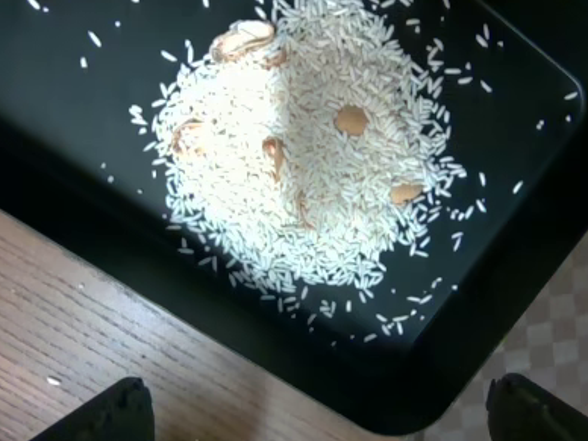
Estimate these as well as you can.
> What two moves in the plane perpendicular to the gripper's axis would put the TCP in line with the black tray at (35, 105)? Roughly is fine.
left by 118 mm; up by 28 mm
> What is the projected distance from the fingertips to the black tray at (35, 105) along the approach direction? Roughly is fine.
~137 mm
